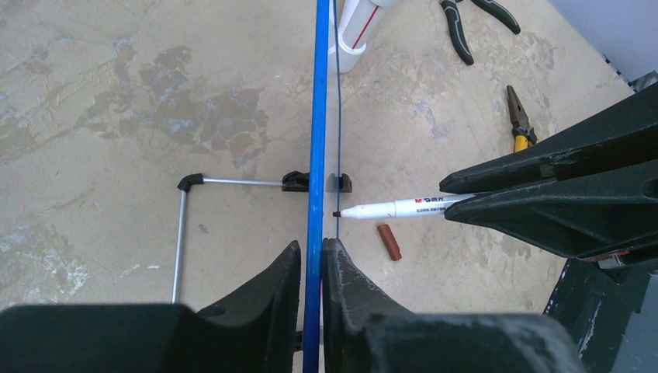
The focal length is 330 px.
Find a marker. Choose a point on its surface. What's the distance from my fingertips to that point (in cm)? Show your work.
Where the fingertips would meet: pixel (316, 244), depth ≈ 14.8 cm
Marker: pixel (431, 205), depth ≈ 17.2 cm
Forward = object depth - fingertip depth = 17.2 - 14.8 = 2.4 cm
Right of the fingertips ≈ 5.8 cm
Down from the fingertips ≈ -1.6 cm
Total distance = √(forward² + right² + down²) = √(2.4² + 5.8² + (-1.6)²) = 6.5 cm
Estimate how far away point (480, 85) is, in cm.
46.5
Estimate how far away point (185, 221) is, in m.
0.315
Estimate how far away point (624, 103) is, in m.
0.145
